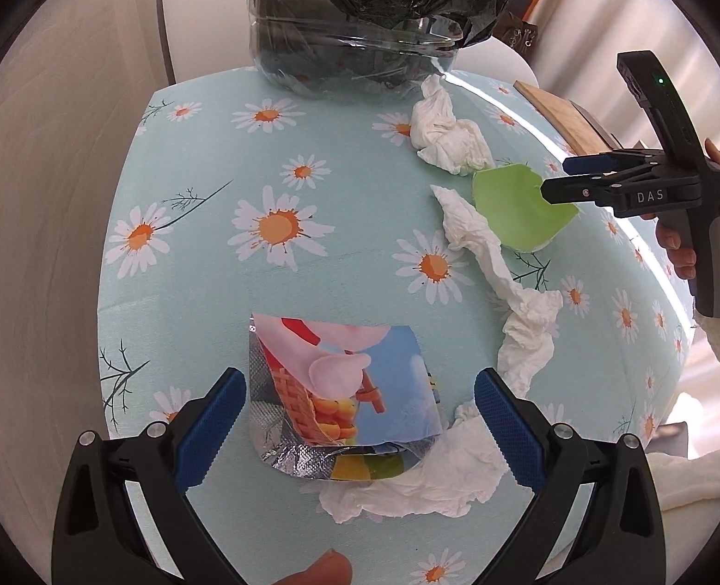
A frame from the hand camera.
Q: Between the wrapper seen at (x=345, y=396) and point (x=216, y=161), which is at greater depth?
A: point (x=216, y=161)
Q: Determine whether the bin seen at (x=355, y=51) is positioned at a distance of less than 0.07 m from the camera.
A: no
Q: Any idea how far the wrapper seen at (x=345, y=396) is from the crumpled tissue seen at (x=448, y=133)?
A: 0.200 m
